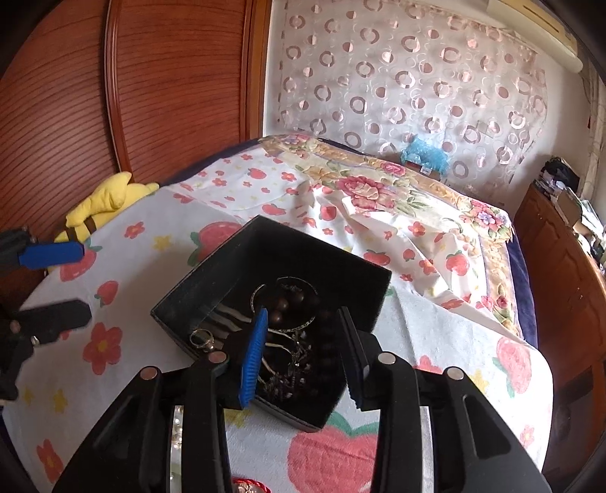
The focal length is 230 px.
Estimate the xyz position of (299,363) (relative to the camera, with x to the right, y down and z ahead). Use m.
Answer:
(-0.002, 0.076, 0.153)

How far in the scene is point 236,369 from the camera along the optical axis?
0.240 feet

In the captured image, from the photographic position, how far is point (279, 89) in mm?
1710

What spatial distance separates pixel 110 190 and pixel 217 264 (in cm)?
47.6

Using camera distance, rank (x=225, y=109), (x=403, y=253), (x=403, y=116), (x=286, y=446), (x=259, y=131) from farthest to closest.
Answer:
(x=259, y=131) > (x=403, y=116) > (x=225, y=109) > (x=403, y=253) > (x=286, y=446)

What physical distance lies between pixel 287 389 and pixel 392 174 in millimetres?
1151

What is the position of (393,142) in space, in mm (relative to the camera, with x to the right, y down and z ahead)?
(743, -919, 1629)

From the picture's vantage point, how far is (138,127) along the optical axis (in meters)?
0.581

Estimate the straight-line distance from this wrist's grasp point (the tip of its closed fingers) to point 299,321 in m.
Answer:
0.054

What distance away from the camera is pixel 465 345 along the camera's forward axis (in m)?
0.183

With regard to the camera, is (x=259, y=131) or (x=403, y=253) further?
(x=259, y=131)

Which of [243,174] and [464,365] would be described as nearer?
[464,365]

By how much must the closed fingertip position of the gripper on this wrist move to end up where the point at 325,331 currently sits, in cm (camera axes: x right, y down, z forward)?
(1.7, 2.2, 4.6)

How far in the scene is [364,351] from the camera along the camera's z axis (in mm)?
83

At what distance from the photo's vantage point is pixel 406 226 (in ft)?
2.480

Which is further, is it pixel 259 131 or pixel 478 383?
pixel 259 131

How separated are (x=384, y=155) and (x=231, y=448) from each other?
2025 mm

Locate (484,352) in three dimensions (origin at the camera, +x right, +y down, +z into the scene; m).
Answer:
(0.194, 0.102, 0.176)

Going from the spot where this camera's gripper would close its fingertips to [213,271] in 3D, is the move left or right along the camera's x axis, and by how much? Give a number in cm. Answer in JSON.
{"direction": "left", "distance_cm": 7.1}

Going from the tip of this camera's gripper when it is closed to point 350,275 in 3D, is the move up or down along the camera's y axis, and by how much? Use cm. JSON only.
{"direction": "up", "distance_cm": 2.1}

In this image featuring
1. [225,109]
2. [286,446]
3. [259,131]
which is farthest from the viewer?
[259,131]

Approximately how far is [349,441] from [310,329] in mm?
96

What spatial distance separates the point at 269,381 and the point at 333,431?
0.203ft

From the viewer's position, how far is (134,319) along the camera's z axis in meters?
0.176

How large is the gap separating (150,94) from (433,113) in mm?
1800

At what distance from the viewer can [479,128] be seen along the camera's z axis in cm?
117.5

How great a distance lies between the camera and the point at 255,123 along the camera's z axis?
6.236 ft
